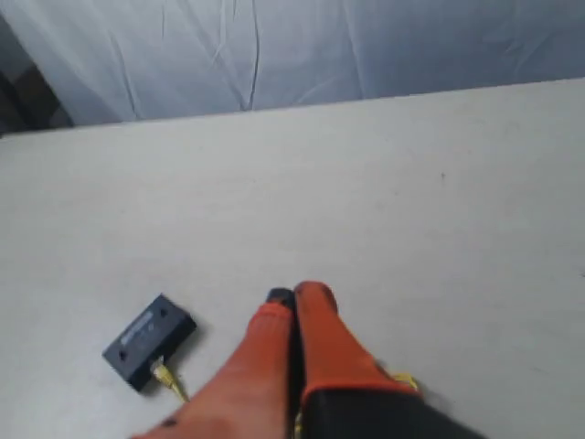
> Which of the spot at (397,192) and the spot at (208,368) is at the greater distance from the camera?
spot at (397,192)
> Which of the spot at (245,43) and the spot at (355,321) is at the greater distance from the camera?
spot at (245,43)
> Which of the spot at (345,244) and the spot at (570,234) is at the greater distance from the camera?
spot at (345,244)
